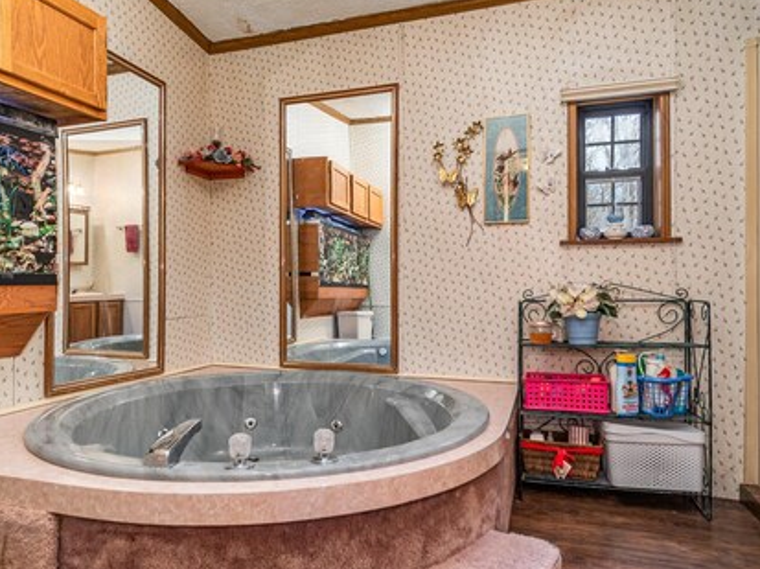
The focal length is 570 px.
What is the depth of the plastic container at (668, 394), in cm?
252.3
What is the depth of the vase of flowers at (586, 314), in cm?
263.1
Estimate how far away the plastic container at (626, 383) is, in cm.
258.2
